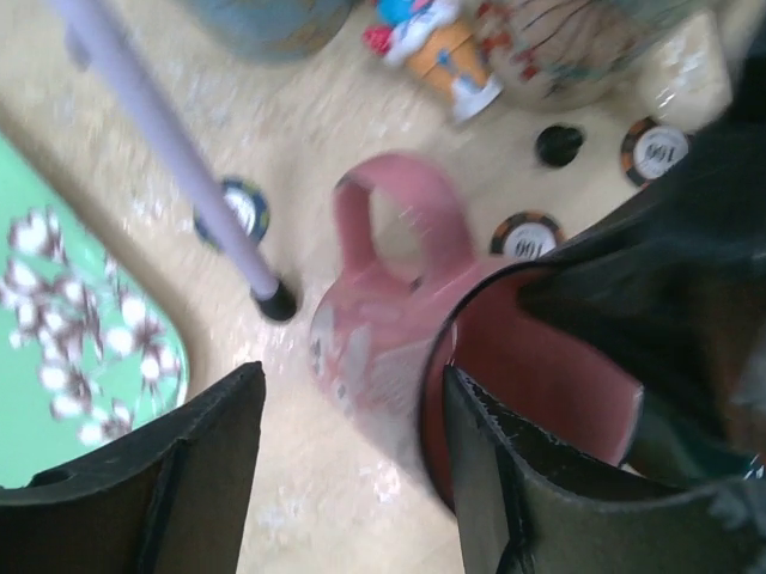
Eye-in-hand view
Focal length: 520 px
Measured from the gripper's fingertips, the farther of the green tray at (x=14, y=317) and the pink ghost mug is the green tray.
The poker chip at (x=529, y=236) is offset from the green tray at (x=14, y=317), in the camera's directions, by 276 mm to the right, 43 mm up and 8 mm back.
